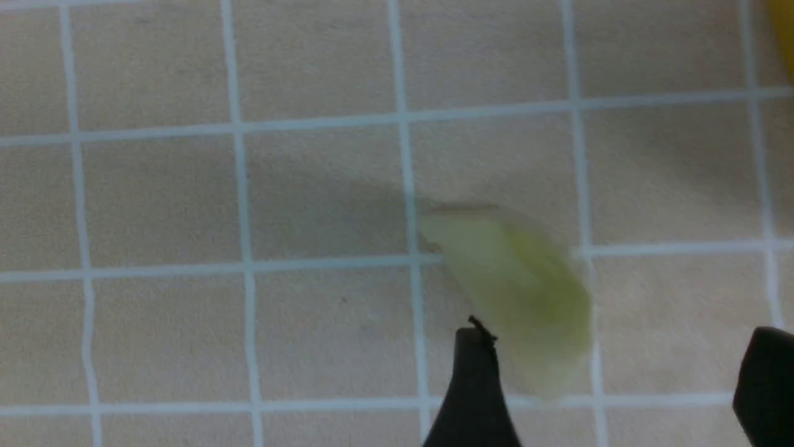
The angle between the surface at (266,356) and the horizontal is 0 deg.
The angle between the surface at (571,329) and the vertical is 90 deg.
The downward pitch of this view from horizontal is 86 deg.
